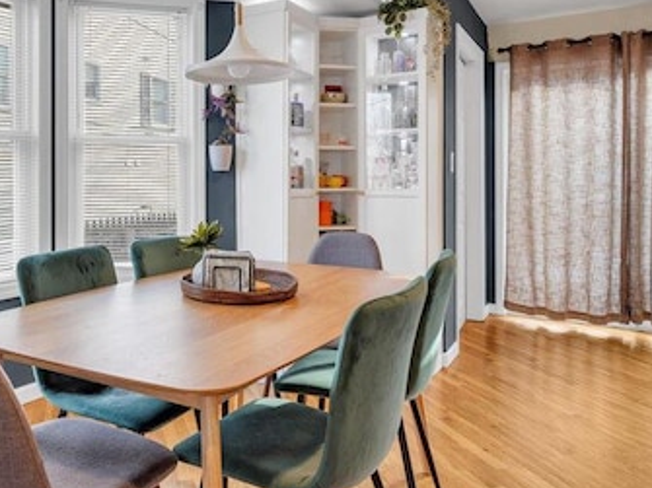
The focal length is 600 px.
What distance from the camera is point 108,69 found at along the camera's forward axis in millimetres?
3351

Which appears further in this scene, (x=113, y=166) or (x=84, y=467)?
(x=113, y=166)

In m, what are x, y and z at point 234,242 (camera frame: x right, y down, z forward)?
(-0.60, -0.02, 3.81)

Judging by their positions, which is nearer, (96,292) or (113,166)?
(96,292)

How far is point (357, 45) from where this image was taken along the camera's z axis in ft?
13.1

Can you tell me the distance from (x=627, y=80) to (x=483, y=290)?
77.1 inches

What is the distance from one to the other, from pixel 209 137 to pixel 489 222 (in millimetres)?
2841

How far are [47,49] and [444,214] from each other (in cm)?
267

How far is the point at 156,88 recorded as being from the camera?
3.55m

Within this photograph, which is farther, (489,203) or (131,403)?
(489,203)

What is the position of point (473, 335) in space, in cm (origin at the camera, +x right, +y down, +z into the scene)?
(107, 67, 489)

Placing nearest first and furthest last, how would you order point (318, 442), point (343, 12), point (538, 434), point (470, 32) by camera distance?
1. point (318, 442)
2. point (538, 434)
3. point (343, 12)
4. point (470, 32)

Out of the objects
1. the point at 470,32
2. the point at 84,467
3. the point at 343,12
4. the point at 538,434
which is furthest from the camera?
the point at 470,32

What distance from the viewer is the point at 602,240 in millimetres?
5026

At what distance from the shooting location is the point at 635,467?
9.44ft

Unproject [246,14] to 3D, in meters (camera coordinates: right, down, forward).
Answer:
(-0.49, -1.42, 3.55)

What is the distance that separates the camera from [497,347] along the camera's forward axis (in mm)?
4620

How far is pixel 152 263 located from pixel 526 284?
3544 mm

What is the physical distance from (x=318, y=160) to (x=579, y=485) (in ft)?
7.28

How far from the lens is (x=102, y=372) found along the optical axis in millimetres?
1271

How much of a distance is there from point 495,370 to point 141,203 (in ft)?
8.05

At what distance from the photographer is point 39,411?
9.94 feet

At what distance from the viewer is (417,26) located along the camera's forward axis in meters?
3.72
